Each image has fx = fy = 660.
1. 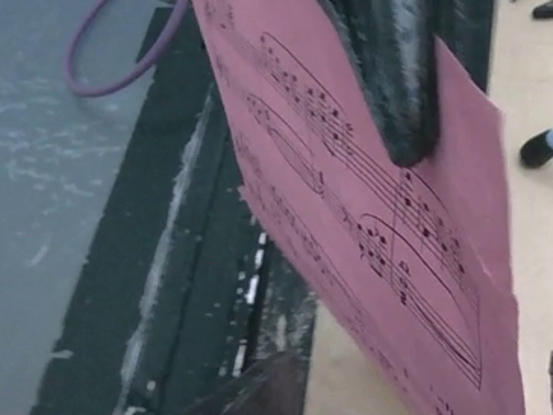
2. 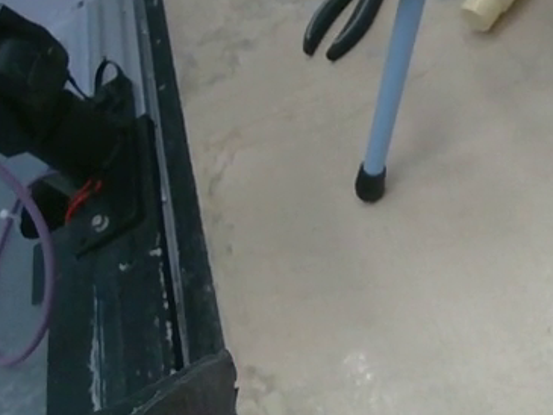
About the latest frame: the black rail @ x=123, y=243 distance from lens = 22.6 inches
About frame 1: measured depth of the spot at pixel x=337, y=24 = 4.1 inches
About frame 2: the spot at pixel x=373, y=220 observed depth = 17.1 inches
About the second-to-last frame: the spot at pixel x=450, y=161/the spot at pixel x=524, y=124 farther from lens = the spot at pixel x=524, y=124
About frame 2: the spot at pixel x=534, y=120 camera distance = 15.5 inches
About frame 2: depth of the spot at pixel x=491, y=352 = 13.4 inches
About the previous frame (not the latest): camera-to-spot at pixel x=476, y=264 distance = 4.1 inches
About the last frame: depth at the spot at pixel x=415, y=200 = 16.6 inches
